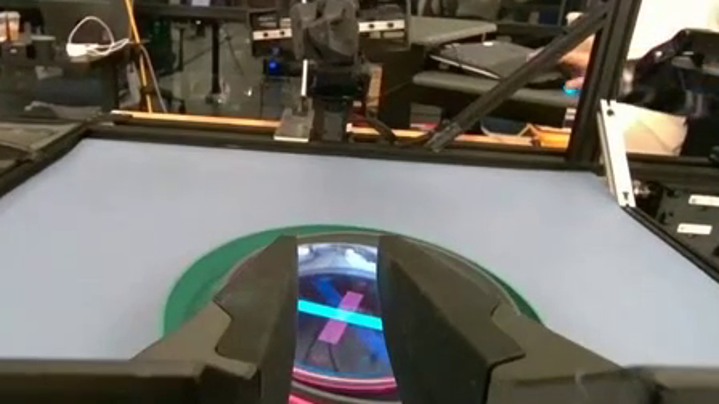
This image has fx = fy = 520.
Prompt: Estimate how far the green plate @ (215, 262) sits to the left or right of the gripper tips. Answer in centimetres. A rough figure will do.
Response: Left: 7 centimetres.

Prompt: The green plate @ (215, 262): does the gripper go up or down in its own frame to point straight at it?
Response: Down.

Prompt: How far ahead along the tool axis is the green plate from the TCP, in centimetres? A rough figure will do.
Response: 25 centimetres.

